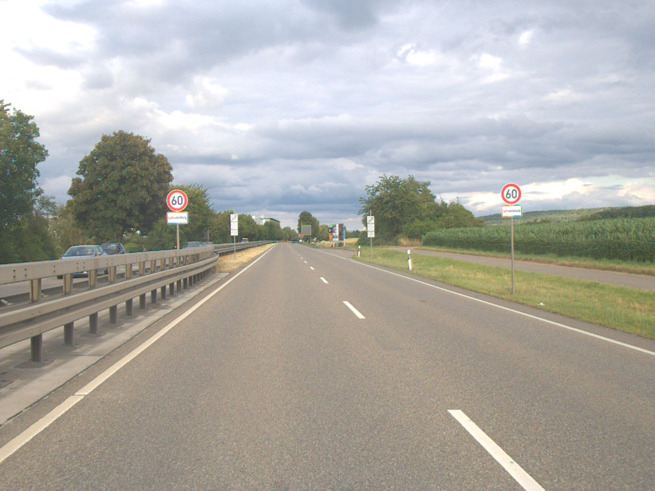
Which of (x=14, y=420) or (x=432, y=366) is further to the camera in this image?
(x=432, y=366)

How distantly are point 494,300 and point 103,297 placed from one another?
36.3ft

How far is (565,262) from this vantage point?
1431 inches

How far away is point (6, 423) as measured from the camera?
592 centimetres

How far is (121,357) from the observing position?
925cm

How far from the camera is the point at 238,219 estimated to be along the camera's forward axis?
195ft

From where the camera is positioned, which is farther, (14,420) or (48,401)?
(48,401)

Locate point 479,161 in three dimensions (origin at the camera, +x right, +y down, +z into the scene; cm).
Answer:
(444, -235, 2143)

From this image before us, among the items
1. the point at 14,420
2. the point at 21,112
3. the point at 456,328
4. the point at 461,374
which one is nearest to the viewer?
the point at 14,420

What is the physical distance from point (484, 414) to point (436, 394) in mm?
874

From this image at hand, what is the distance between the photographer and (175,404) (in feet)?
22.0

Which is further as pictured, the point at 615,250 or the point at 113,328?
the point at 615,250

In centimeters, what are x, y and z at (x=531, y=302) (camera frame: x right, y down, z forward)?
(492, 130, 1772)

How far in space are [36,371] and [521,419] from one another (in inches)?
211

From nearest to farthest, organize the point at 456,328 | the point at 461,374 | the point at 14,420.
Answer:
the point at 14,420 < the point at 461,374 < the point at 456,328

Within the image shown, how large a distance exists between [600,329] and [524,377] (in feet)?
16.4

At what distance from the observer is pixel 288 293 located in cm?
2045

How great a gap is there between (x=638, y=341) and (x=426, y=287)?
12.5 metres

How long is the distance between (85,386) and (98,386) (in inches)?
5.9

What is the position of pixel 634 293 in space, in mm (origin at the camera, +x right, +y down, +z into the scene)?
(8552, 1281, 20622)

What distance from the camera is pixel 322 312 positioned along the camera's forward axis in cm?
1532

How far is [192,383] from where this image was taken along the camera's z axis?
25.3 ft

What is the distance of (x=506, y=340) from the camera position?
1124 cm
